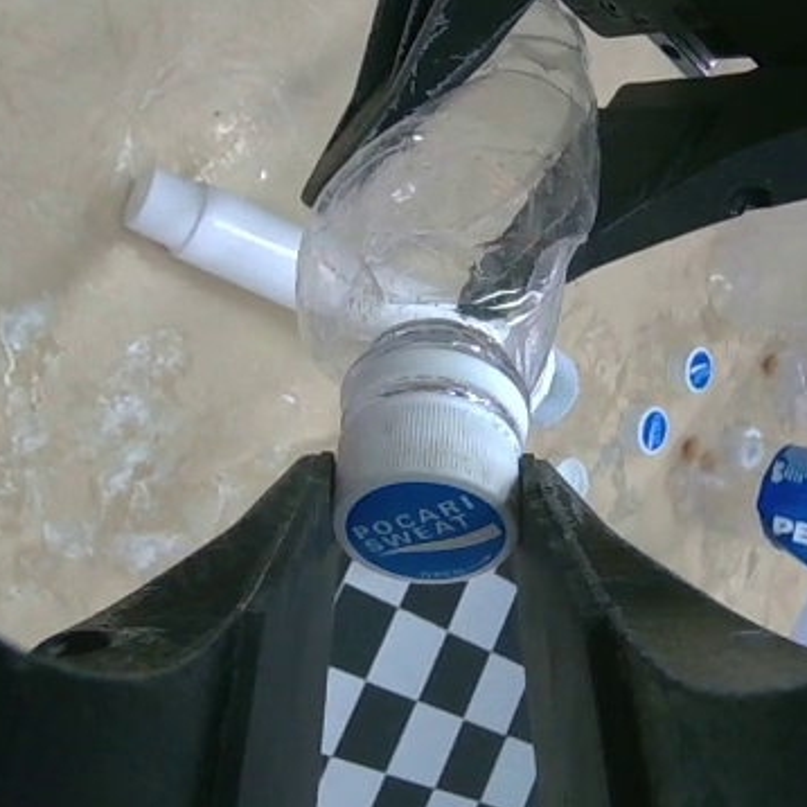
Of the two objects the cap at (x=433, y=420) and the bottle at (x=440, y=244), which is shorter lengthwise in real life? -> The cap.
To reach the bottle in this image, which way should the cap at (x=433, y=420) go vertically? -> Up.
